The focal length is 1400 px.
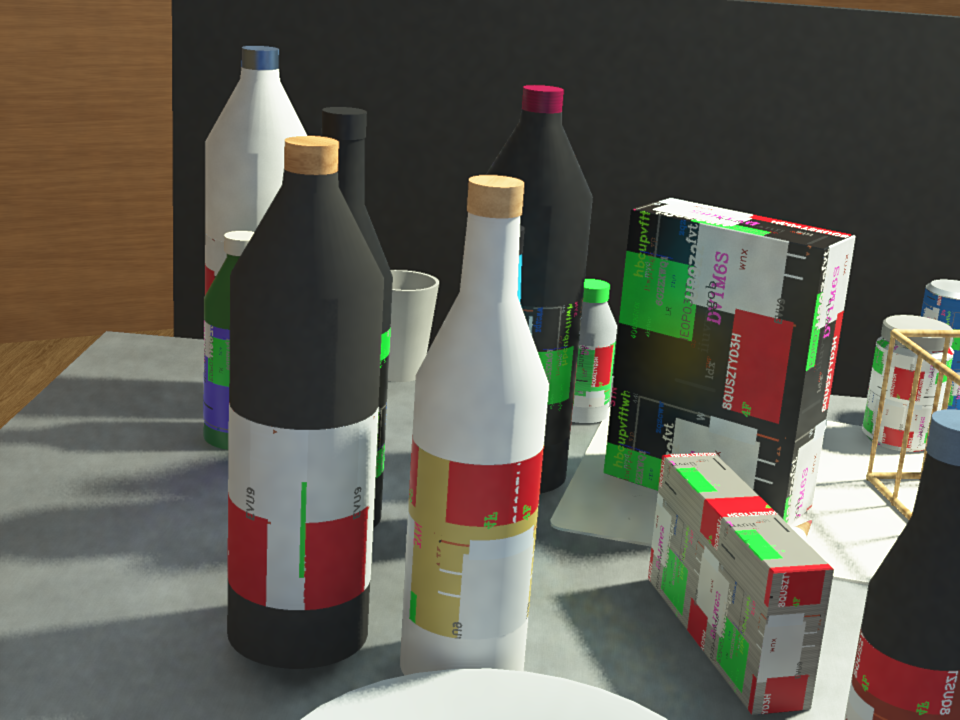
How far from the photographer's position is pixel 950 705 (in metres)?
0.671

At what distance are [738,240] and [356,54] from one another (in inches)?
27.13

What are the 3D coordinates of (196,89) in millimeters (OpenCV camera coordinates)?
(-325, -310, 1599)

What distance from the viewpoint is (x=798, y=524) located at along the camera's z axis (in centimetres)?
107.5

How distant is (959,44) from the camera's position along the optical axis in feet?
4.987

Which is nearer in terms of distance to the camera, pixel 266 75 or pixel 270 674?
pixel 270 674

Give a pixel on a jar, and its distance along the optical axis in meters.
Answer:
(904,383), 1.209 meters

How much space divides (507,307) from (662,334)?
337mm

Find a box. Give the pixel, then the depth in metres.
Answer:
[727, 347], 1.049 metres

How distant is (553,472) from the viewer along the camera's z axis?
1.104 meters

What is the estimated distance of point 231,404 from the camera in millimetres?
811

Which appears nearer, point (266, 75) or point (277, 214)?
point (277, 214)

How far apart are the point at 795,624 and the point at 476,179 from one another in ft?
1.037

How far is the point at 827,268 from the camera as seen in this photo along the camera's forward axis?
39.43 inches

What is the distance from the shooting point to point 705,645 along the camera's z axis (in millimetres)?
885

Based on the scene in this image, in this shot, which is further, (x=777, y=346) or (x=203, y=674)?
(x=777, y=346)

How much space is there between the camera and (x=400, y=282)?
4.413 ft

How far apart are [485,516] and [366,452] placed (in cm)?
8.6

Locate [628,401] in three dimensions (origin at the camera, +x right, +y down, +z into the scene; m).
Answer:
(0.118, 0.033, 1.112)
